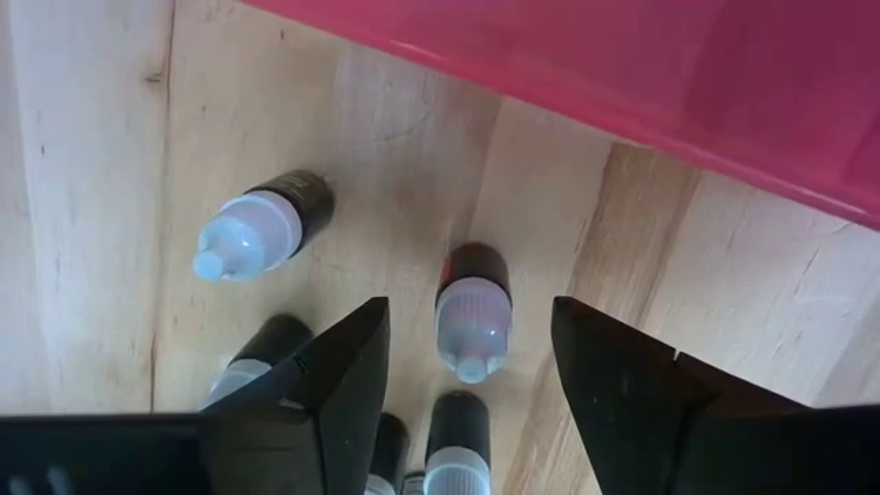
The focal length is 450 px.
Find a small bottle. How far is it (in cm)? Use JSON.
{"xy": [267, 222], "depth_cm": 9.3}
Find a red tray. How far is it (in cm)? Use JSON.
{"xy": [732, 81], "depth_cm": 10.7}
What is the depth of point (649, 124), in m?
0.112
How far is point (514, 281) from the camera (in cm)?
13.0
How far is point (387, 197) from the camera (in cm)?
12.5
